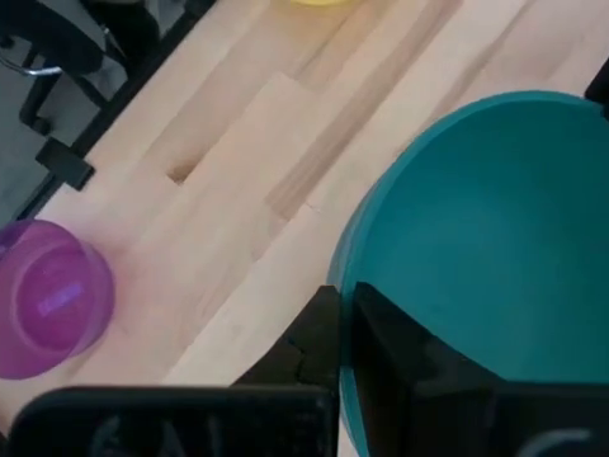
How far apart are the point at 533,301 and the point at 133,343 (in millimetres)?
286

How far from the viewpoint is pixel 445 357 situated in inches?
2.63

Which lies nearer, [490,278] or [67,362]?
[490,278]

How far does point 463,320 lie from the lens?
16.2 centimetres

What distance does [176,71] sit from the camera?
1.228ft

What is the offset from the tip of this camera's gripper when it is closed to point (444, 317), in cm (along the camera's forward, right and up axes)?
(5.1, 4.6, -1.6)

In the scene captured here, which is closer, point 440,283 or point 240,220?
point 440,283

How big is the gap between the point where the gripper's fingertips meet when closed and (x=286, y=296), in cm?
21.3

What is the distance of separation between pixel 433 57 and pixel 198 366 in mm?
314

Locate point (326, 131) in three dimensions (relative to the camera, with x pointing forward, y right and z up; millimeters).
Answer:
(343, 18, 81)

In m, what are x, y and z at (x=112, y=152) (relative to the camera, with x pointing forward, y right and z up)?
(0.365, -0.172, 0.068)

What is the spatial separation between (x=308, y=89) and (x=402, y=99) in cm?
7.9

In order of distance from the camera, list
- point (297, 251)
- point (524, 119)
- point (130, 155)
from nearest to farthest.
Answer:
point (524, 119)
point (297, 251)
point (130, 155)

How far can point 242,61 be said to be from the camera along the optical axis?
1.205ft

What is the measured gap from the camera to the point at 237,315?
0.320 meters

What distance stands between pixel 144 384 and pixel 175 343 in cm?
4.0

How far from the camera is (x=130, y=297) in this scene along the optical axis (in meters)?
0.335

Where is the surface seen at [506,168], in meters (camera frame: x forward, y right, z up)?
(0.157, 0.077, 0.023)

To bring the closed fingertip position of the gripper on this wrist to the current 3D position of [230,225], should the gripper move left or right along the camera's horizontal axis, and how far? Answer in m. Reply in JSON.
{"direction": "left", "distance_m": 0.069}

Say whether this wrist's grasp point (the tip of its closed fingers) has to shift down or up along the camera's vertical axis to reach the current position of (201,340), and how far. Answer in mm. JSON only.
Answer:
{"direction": "down", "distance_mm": 69}

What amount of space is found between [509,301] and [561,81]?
248 mm

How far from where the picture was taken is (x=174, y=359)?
31.9 cm

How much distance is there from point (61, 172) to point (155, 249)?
115 mm

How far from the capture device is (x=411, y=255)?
0.157 meters

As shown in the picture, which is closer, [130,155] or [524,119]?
[524,119]

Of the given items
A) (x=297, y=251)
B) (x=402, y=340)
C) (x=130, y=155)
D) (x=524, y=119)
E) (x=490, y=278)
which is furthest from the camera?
(x=130, y=155)

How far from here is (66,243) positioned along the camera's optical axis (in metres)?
0.343
